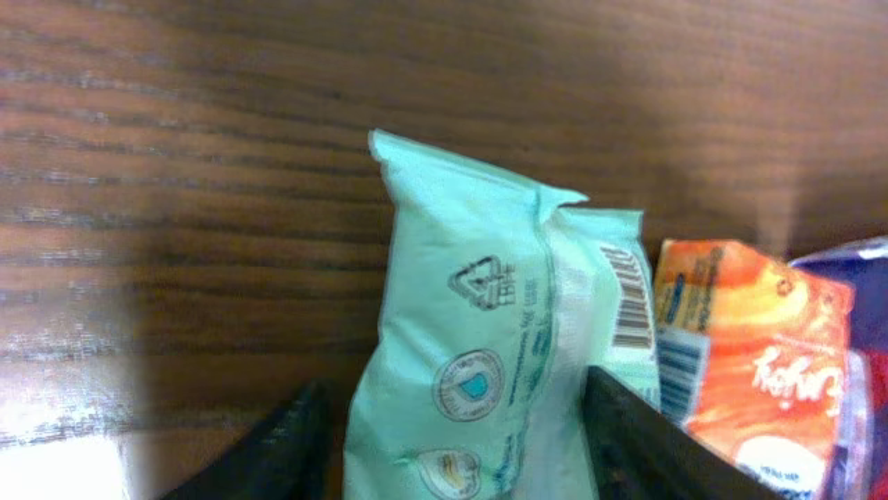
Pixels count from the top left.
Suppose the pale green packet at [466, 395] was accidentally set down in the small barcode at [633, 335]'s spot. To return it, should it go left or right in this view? Left.
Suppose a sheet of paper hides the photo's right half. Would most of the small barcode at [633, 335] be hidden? Yes.
